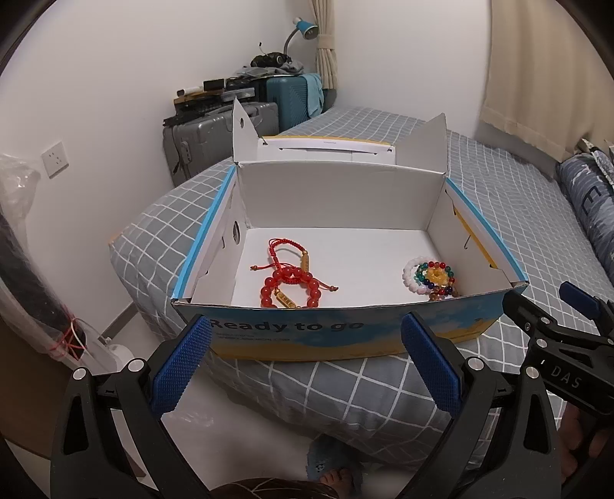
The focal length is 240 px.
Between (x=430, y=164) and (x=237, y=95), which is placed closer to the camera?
(x=430, y=164)

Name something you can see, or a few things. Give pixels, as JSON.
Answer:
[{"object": "blue lamp", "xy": [304, 28]}]

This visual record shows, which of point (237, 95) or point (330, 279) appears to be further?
point (237, 95)

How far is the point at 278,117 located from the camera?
3.074 ft

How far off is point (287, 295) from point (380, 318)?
0.498 feet

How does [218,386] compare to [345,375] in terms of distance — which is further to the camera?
[218,386]

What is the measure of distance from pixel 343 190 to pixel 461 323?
0.813 ft

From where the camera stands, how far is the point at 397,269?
33.2 cm

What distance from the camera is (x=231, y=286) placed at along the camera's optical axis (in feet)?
0.972

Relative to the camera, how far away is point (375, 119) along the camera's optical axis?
102.6cm

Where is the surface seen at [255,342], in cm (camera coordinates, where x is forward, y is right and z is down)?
(20.1, -4.6, 8.3)

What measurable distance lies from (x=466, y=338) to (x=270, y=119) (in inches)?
39.06

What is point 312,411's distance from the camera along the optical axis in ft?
0.763

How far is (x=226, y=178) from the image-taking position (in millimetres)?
282

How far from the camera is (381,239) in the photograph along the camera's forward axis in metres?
0.380

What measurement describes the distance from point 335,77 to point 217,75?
637 millimetres

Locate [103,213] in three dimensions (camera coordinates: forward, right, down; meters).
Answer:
(0.618, -0.735, -0.142)

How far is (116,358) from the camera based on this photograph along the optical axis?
0.652 meters
